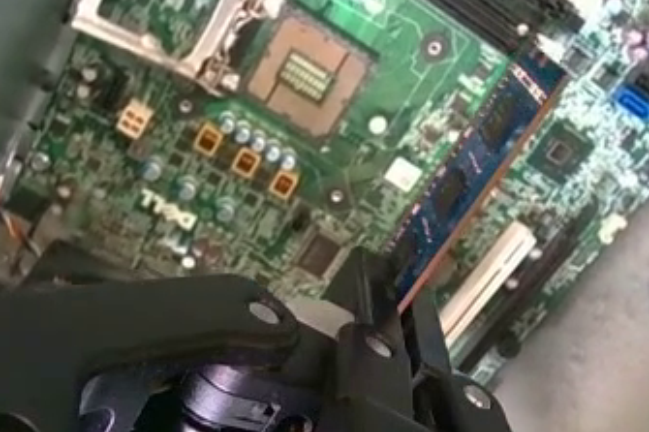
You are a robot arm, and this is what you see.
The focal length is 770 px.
The real width of the processor chip at (x=309, y=74) is roughly 4.0 cm.
The camera sees the processor chip at (x=309, y=74) at a depth of 31.5 cm.
